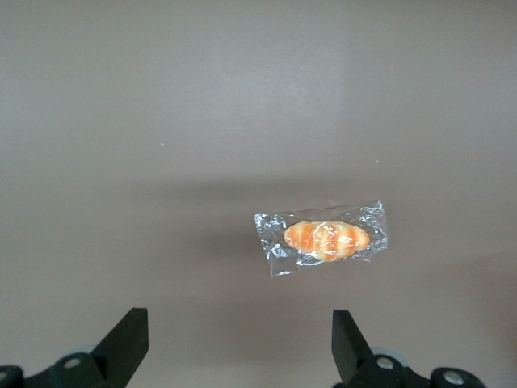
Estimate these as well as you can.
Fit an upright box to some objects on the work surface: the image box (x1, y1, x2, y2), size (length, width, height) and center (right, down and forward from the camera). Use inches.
plastic wrapped bread roll: [284, 221, 371, 261], [5.0, 2.2, 1.4], [4.1, 2.7, 19.1] in

